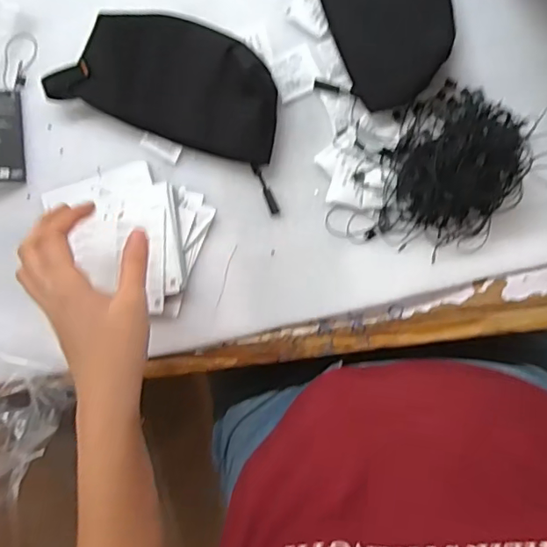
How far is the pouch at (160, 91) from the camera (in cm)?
44.3
